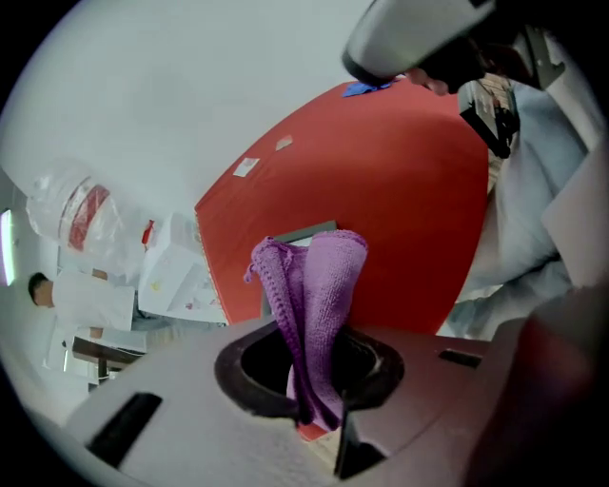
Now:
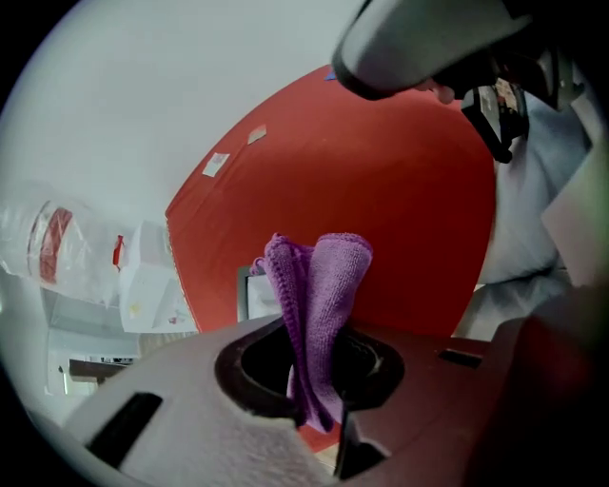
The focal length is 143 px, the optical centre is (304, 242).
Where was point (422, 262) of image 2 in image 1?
[422, 237]
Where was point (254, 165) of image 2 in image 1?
[282, 168]
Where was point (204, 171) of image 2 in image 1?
[235, 172]
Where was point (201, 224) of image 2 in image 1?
[231, 214]
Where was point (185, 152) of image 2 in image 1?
[217, 156]
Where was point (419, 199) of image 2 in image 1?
[419, 190]
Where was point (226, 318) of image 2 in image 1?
[248, 289]
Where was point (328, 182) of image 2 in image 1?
[345, 179]
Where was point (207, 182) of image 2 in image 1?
[238, 181]
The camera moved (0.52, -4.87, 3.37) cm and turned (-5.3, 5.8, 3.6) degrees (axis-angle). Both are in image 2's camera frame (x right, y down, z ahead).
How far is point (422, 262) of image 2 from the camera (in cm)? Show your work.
Same point in image 1: (422, 237)
Lens distortion: too large to triangulate
Depth ~ 11.9 cm
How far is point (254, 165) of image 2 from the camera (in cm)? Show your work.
Same point in image 1: (282, 168)
Lens distortion: too large to triangulate
Depth ~ 28.3 cm
